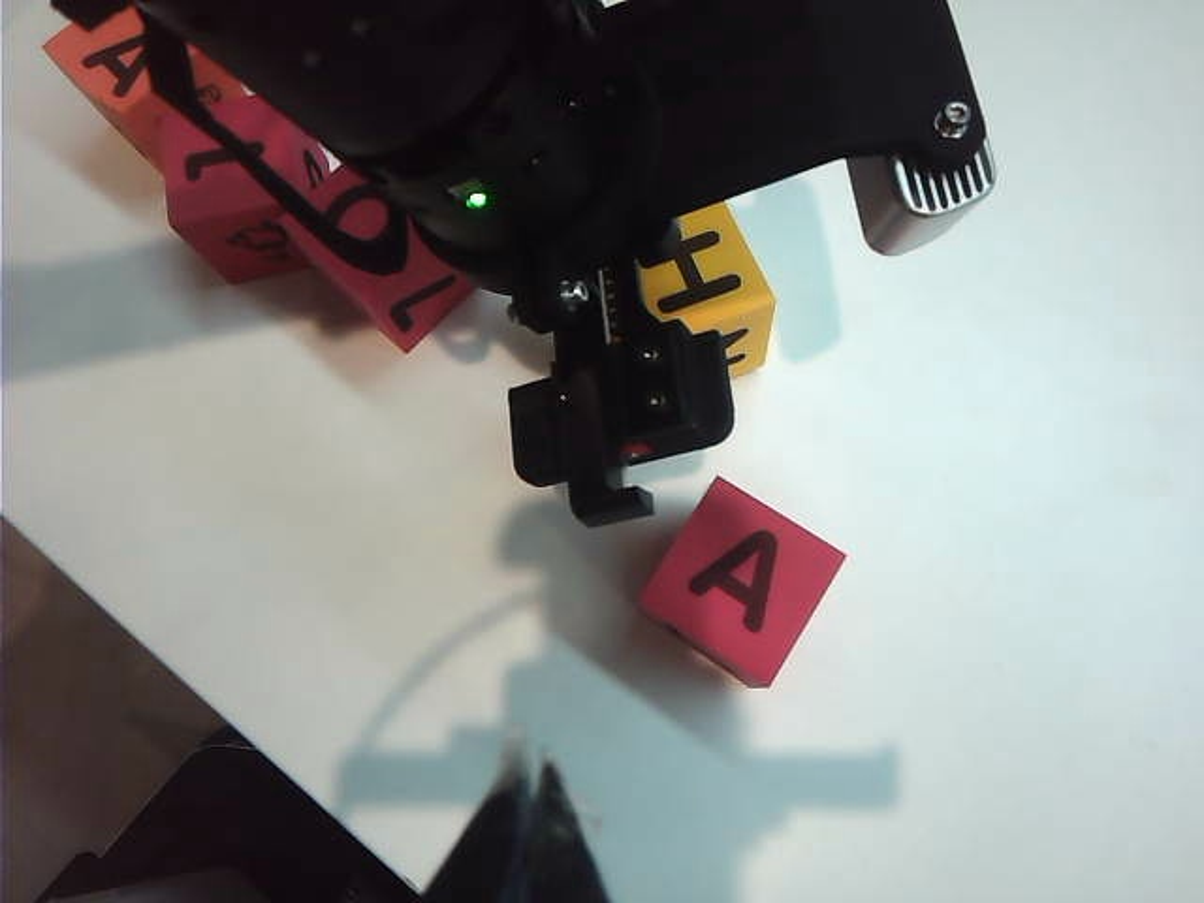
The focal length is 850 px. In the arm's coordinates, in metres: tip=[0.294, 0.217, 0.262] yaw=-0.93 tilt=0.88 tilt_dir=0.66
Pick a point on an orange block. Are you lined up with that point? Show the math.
Orange block: pixel (102, 61)
Going straight down, the gripper lands at: (609, 751)
Error right in the picture ≈ -0.209 m
Error up in the picture ≈ 0.260 m
Picture right, in the arm's axes = (cos(yaw), sin(yaw)) = (cos(-0.93), sin(-0.93)) = (0.598, -0.802)
Picture up, in the arm's axes = (-sin(yaw), cos(yaw)) = (0.802, 0.598)
Move = error right · picture right + error up · picture up = -0.209 · (0.598, -0.802) + 0.260 · (0.802, 0.598) = (0.084, 0.323) m
Goal = tip + move = (0.294, 0.217) + (0.084, 0.323) = (0.378, 0.540) m
Distance to move = √(0.084² + 0.323²) = 0.334 m
Lined up (within 0.02 m)? 0.334 ≥ 0.02, so no
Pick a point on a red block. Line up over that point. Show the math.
Red block: pixel (407, 301)
Going straight down, the gripper lands at: (609, 751)
Error right in the picture ≈ -0.079 m
Error up in the picture ≈ 0.161 m
Picture right, in the arm's axes = (cos(yaw), sin(yaw)) = (cos(-0.93), sin(-0.93)) = (0.598, -0.802)
Picture up, in the arm's axes = (-sin(yaw), cos(yaw)) = (0.802, 0.598)
Move = error right · picture right + error up · picture up = -0.079 · (0.598, -0.802) + 0.161 · (0.802, 0.598) = (0.082, 0.160) m
Goal = tip + move = (0.294, 0.217) + (0.082, 0.160) = (0.376, 0.377) m
Distance to move = √(0.082² + 0.160²) = 0.180 m
Lined up before the move (within 0.02 m)? 0.180 ≥ 0.02, so no
